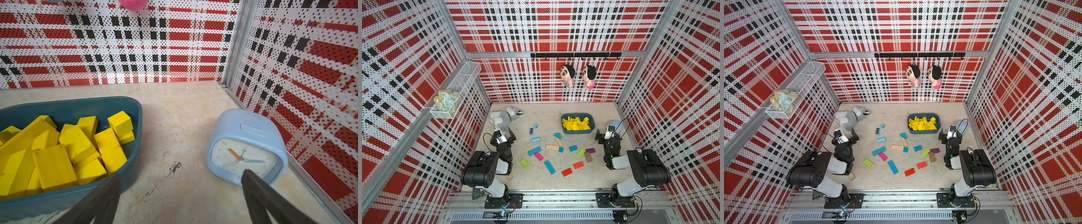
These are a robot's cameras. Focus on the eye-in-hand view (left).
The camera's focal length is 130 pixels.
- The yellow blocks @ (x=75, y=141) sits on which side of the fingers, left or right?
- Left.
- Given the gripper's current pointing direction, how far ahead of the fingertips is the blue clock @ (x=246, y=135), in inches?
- 2.3 inches.
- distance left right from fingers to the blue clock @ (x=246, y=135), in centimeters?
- 7.8 centimeters to the right.
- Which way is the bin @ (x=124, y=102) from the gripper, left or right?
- Left.
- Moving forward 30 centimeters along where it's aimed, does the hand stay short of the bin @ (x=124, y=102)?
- Nope.
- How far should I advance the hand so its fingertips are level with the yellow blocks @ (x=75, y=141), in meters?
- 0.087 meters.
